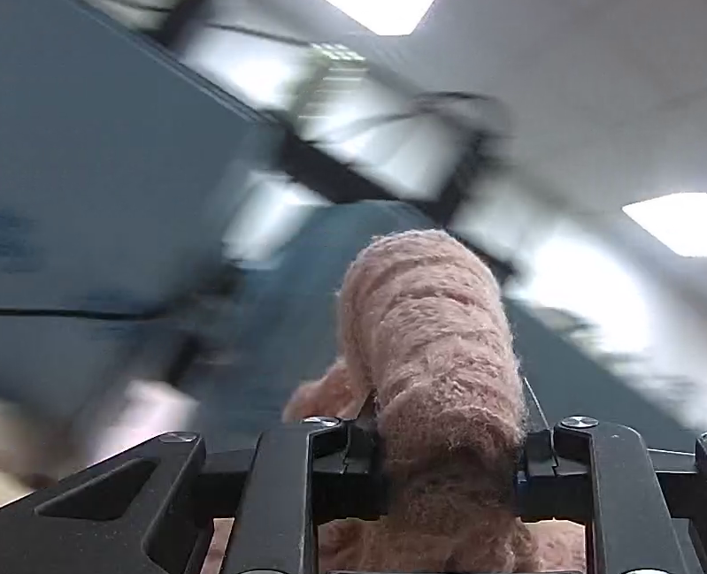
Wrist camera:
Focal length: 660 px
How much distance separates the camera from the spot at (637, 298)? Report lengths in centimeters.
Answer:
414.8 cm
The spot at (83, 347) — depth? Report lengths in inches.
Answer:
12.9 in
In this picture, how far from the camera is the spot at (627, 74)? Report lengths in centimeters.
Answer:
256.7 cm
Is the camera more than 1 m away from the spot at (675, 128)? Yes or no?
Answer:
yes
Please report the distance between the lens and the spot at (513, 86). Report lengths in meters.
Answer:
3.229 m
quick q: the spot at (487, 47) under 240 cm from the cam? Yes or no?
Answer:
no
